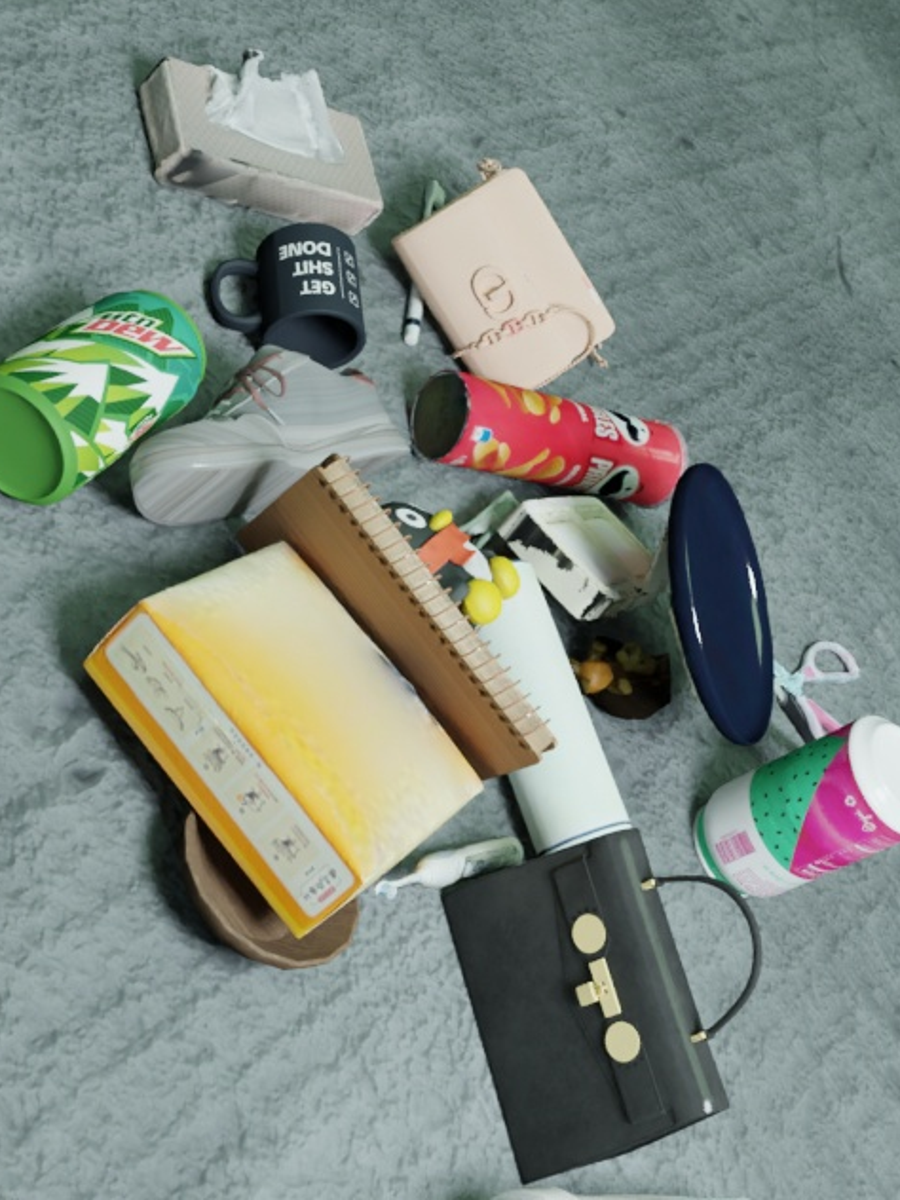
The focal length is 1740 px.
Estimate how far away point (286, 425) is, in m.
1.056
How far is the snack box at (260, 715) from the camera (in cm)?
98.8
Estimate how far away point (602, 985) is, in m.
0.980
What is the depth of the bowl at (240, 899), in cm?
96.8
